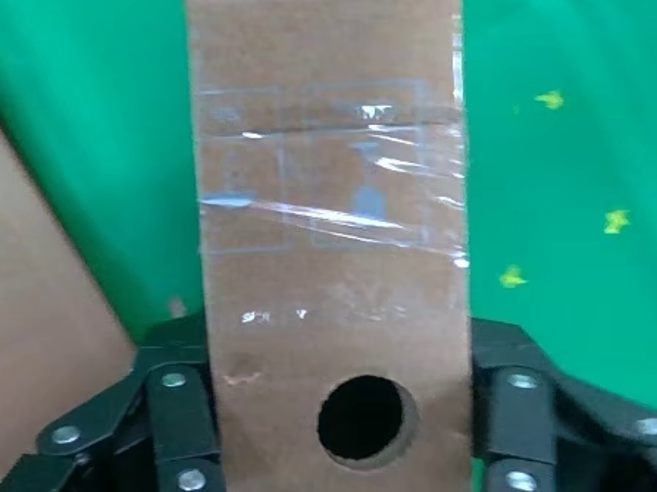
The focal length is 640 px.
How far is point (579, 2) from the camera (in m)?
0.352
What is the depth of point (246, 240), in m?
0.123
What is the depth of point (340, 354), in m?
0.125
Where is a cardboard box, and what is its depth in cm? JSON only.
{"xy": [327, 93], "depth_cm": 12.0}
